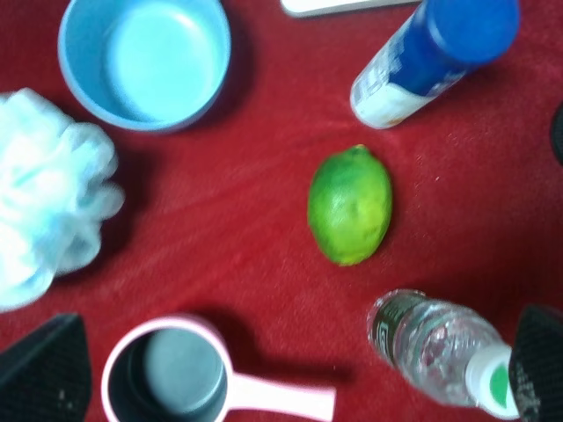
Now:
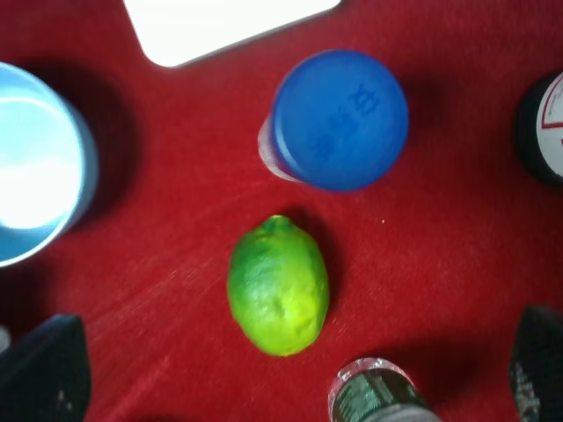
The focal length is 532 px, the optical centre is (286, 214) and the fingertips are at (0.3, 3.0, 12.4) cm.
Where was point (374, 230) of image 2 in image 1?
[428, 185]
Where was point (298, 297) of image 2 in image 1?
[371, 205]
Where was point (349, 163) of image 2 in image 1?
[476, 42]
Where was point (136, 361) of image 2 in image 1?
[214, 252]
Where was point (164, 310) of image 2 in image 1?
[246, 214]
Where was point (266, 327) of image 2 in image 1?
[340, 225]
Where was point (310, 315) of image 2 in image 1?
[376, 224]
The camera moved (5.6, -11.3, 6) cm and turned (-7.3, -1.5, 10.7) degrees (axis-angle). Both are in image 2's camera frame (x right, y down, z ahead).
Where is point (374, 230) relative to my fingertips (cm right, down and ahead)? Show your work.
Same point in image 1: (428, 185)
Lens distortion: small
Without the rotation = (428, 185) rotated by (7.3, 1.5, -10.7) degrees = (431, 88)
Disparity in y = 88 - 230 = -142 px
Pixels from centre = 88 - 214 = -126 px
Depth = (focal length * move down - pixels from centre * move ahead) / disparity = (532 * (-11.3) - (-126) * 6) / (-142) = (-6011.6 - (-756)) / (-142) = -5255.6 / (-142) = 37.0 cm
Right of the camera = (x - centre x) * depth / focal length = (374 - 286) * 37.0 / 532 = 6.1 cm
Down from the camera = (y - centre y) * depth / focal length = (230 - 214) * 37.0 / 532 = 1.1 cm
From the fingertips = (right, down, depth) - fingertips = (6.1, 1.1, 37.0) - (0.3, 3.0, 12.4) = (5.8, -1.9, 24.6) cm
Would closing now pinch that exact spot? no
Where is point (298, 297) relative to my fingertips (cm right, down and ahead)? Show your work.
Same point in image 1: (371, 205)
Lens distortion: small
Without the rotation = (371, 205) rotated by (7.3, 1.5, -10.7) degrees = (377, 120)
Disparity in y = 120 - 297 = -177 px
Pixels from centre = 120 - 214 = -94 px
Depth = (focal length * move down - pixels from centre * move ahead) / disparity = (532 * (-11.3) - (-94) * 6) / (-177) = (-6011.6 - (-564)) / (-177) = -5447.6 / (-177) = 30.8 cm
Right of the camera = (x - centre x) * depth / focal length = (298 - 286) * 30.8 / 532 = 0.7 cm
Down from the camera = (y - centre y) * depth / focal length = (297 - 214) * 30.8 / 532 = 4.8 cm
From the fingertips = (right, down, depth) - fingertips = (0.7, 4.8, 30.8) - (0.3, 3.0, 12.4) = (0.4, 1.8, 18.4) cm
Would closing now pinch that exact spot? no
